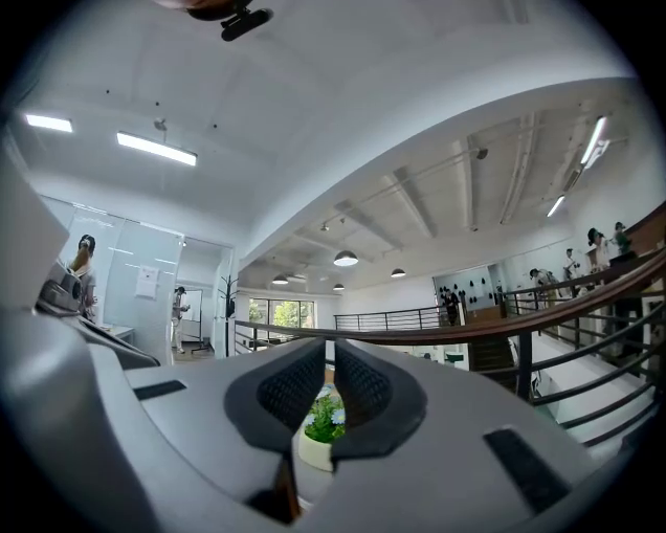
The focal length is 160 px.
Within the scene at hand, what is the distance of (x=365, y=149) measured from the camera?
1132 mm

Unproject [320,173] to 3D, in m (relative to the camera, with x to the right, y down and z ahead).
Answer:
(-0.125, -0.982, 1.515)

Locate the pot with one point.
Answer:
(324, 424)

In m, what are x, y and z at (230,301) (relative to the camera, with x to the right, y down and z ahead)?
(-1.748, 0.601, 2.406)

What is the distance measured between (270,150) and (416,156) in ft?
8.223

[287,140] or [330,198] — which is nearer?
[330,198]

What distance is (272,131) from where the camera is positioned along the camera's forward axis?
6.551 ft

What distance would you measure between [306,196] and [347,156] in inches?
23.58

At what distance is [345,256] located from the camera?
3309 millimetres

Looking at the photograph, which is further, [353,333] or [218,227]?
[218,227]

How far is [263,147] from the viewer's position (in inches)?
87.56

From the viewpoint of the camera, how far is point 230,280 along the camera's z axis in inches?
101.25

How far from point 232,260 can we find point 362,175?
108.02 inches

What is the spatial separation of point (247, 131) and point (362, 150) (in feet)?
7.070

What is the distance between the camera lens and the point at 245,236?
3.032 meters

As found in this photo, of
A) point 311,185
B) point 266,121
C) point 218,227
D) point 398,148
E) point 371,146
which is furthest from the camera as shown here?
point 218,227

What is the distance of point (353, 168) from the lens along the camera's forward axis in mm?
1189

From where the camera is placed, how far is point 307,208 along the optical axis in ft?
5.329
